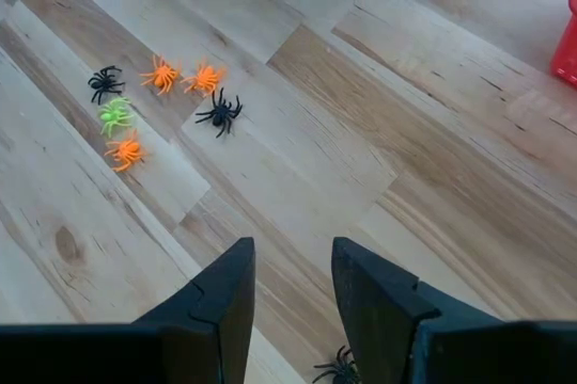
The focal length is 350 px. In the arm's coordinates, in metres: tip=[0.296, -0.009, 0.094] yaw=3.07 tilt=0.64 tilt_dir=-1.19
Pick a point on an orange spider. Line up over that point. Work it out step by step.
Orange spider: pixel (165, 74)
Where the gripper would land: (338, 259)
Offset right in the picture ≈ -0.123 m
Offset up in the picture ≈ 0.140 m
Picture right, in the arm's axes = (cos(yaw), sin(yaw)) = (cos(3.07), sin(3.07)) = (-0.997, 0.072)
Picture up, in the arm's axes = (-sin(yaw), cos(yaw)) = (-0.072, -0.997)
Move = offset right * picture right + offset up * picture up = -0.123 * (-0.997, 0.072) + 0.140 * (-0.072, -0.997) = (0.113, -0.148) m
New position = tip + move = (0.296, -0.009) + (0.113, -0.148) = (0.409, -0.157) m
Distance to move = sqrt(0.113^2 + (-0.148)^2) = 0.186 m
Lined up already (within 0.02 m)? 0.186 >= 0.02, so no
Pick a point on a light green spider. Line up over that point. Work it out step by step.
Light green spider: pixel (114, 116)
Where the gripper would land: (338, 259)
Offset right in the picture ≈ -0.166 m
Offset up in the picture ≈ 0.110 m
Picture right, in the arm's axes = (cos(yaw), sin(yaw)) = (cos(3.07), sin(3.07)) = (-0.997, 0.072)
Picture up, in the arm's axes = (-sin(yaw), cos(yaw)) = (-0.072, -0.997)
Move = offset right * picture right + offset up * picture up = -0.166 * (-0.997, 0.072) + 0.110 * (-0.072, -0.997) = (0.158, -0.122) m
New position = tip + move = (0.296, -0.009) + (0.158, -0.122) = (0.454, -0.131) m
Distance to move = sqrt(0.158^2 + (-0.122)^2) = 0.200 m
Lined up already (within 0.02 m)? 0.200 >= 0.02, so no
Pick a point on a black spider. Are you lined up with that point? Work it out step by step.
Black spider: pixel (221, 113)
Where the gripper would land: (338, 259)
Offset right in the picture ≈ -0.076 m
Offset up in the picture ≈ 0.102 m
Picture right, in the arm's axes = (cos(yaw), sin(yaw)) = (cos(3.07), sin(3.07)) = (-0.997, 0.072)
Picture up, in the arm's axes = (-sin(yaw), cos(yaw)) = (-0.072, -0.997)
Move = offset right * picture right + offset up * picture up = -0.076 * (-0.997, 0.072) + 0.102 * (-0.072, -0.997) = (0.068, -0.107) m
New position = tip + move = (0.296, -0.009) + (0.068, -0.107) = (0.364, -0.116) m
Distance to move = sqrt(0.068^2 + (-0.107)^2) = 0.127 m
Lined up (within 0.02 m)? 0.127 >= 0.02, so no
